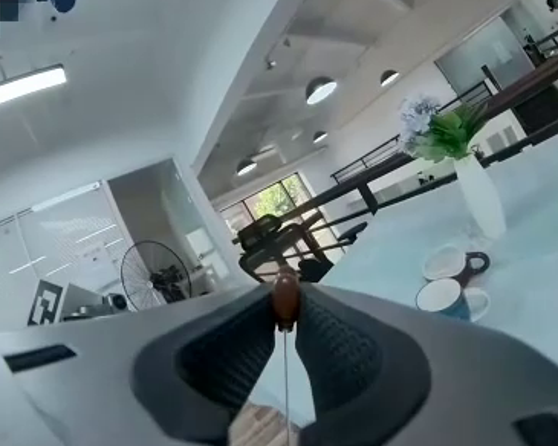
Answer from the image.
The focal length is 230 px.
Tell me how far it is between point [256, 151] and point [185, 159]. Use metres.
2.864 m
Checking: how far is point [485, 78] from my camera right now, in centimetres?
338.5 cm
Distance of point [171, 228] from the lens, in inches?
145.4 in
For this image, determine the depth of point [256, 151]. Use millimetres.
5516 mm
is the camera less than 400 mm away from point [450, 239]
no
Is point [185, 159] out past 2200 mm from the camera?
yes
